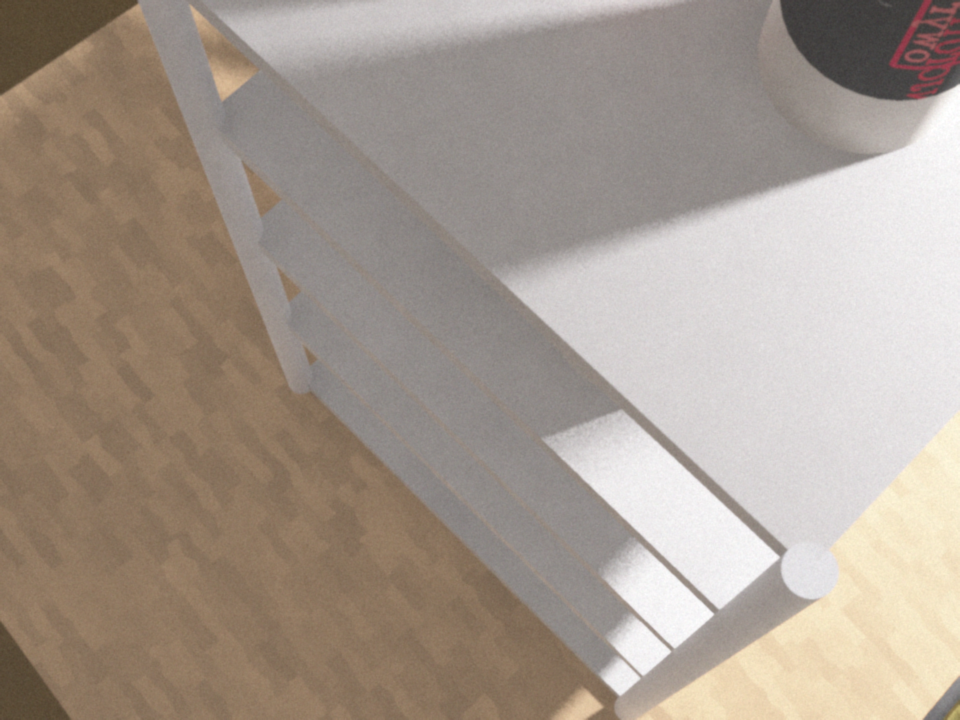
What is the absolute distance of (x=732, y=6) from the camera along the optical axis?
0.540 meters

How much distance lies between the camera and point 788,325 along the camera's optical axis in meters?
0.500

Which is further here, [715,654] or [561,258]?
[715,654]

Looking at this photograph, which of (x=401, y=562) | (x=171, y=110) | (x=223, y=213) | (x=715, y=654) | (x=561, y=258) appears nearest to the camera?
(x=561, y=258)

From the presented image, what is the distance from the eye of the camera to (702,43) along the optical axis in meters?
0.535

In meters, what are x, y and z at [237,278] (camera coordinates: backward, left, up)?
(-1.098, 0.186, 0.062)

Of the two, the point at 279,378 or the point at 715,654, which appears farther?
the point at 279,378

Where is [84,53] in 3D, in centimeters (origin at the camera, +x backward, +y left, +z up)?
(-115.7, 32.0, 24.8)

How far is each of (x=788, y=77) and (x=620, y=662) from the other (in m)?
0.581

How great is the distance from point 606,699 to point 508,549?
0.409ft

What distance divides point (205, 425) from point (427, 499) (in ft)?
0.578

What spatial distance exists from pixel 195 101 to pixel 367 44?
0.138 m

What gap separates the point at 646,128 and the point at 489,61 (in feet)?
0.209

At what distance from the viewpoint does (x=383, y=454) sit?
3.416 ft

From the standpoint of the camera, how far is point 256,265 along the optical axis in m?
0.827

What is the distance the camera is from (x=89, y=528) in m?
1.036

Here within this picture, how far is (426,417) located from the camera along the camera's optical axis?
910 mm

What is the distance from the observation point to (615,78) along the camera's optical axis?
1.739ft

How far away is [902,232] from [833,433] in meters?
0.080

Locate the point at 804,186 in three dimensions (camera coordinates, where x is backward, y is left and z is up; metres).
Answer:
(-0.517, -0.117, 0.063)

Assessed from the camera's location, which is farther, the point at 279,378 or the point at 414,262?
the point at 279,378

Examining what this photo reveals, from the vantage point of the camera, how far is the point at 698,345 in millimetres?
498

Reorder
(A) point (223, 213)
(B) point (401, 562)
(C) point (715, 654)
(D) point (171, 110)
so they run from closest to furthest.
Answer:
(C) point (715, 654) < (A) point (223, 213) < (B) point (401, 562) < (D) point (171, 110)
